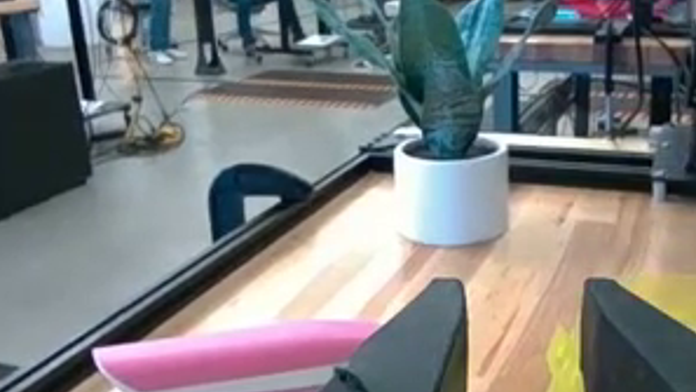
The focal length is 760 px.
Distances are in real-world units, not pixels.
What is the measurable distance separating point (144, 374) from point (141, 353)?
11 mm

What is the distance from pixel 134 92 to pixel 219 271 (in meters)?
4.105

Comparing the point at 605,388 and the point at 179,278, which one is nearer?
the point at 605,388

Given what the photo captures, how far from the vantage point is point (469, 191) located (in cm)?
61.5

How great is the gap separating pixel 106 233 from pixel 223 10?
2.636 metres

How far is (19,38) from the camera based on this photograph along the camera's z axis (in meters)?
3.823

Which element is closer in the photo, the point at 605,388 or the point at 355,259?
the point at 605,388

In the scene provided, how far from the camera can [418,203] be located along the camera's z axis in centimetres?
62.9

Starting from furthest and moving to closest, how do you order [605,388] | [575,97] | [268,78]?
[268,78] > [575,97] > [605,388]

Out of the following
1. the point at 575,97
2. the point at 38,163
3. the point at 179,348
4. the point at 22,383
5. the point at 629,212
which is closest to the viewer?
the point at 179,348

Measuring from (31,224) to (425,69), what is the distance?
2901mm

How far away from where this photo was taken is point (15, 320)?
2398 millimetres

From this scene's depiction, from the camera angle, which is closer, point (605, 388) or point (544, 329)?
point (605, 388)

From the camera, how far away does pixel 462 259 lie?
0.598 metres

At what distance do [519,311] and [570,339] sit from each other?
6.0 cm

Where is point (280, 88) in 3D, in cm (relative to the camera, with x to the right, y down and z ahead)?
(-43.4, -72.4, 522.1)

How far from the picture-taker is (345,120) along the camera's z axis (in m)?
4.342

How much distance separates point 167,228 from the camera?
9.898 ft

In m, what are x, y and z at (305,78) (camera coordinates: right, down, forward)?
(-0.260, -0.777, 5.129)

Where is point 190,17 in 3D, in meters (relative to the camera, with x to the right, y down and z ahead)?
(-0.996, -1.160, 5.132)

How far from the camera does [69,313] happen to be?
7.866ft

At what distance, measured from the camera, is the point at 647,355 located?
7.7cm

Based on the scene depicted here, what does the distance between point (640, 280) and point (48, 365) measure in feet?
1.244
